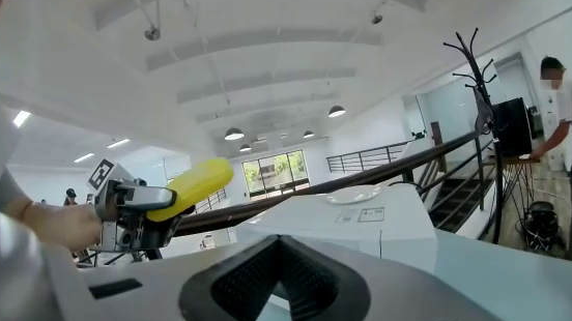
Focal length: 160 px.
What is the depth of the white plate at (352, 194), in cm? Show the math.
True span ≈ 15.2 cm
Opposite edges: (326, 197), (380, 191)
Span in the image = √((380 − 326)² + (197 − 191)²) = 54 px
Depth = focal length × true span / span in the image = 160 × 15.2 / 54 = 45.0 cm
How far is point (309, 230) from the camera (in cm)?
28.3
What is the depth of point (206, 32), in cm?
217.2
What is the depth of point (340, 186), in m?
0.656
